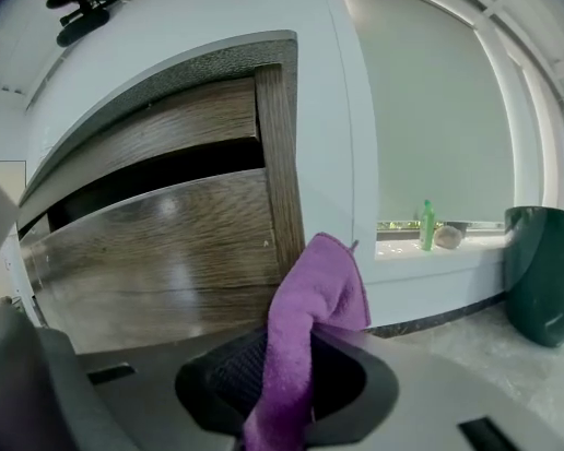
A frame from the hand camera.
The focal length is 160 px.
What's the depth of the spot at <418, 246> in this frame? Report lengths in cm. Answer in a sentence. It's roughly 72.1 cm from the lens.
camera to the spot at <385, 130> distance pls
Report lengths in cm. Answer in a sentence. I'd say 65.3 cm.
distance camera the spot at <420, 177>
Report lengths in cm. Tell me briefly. 67.5 cm or so.
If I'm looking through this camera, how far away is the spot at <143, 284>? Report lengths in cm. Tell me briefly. 10.6 cm or so.
